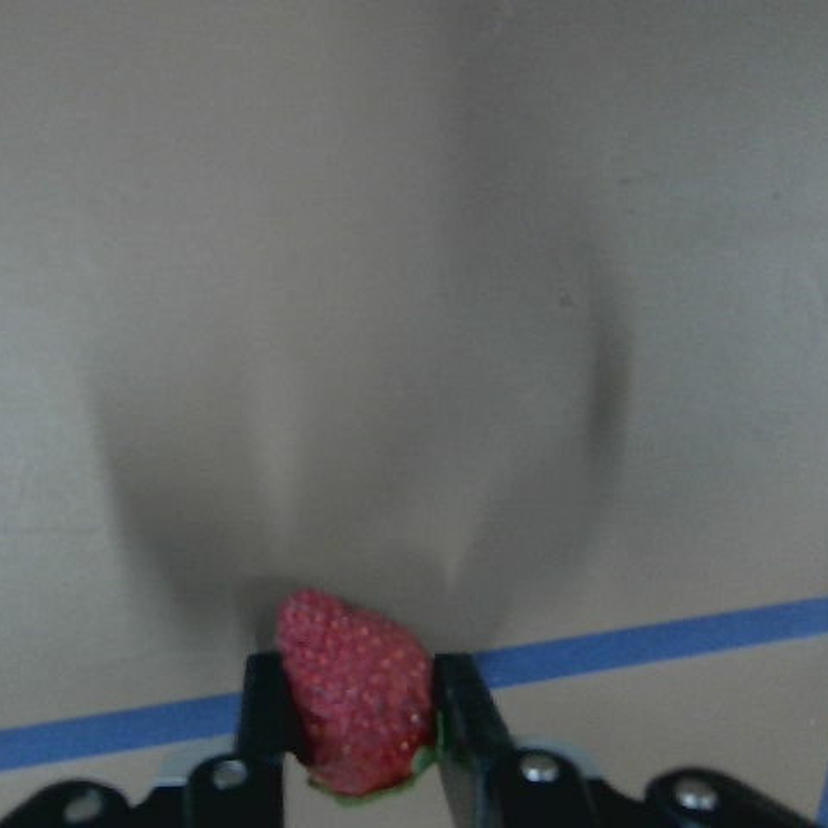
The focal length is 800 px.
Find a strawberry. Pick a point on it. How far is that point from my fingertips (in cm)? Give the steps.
Where the fingertips would meet: pixel (360, 705), depth ≈ 16.0 cm
Strawberry: pixel (356, 668), depth ≈ 14.1 cm
Forward = object depth − fingertip depth = 14.1 − 16.0 = -1.9 cm
Right of the fingertips ≈ -0.2 cm
Down from the fingertips ≈ -1.3 cm
Distance = √(forward² + right² + down²) = √((-1.9)² + (-0.2)² + (-1.3)²) = 2.3 cm
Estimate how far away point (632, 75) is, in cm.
13.3
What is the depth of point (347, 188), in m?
0.131
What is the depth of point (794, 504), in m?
0.170
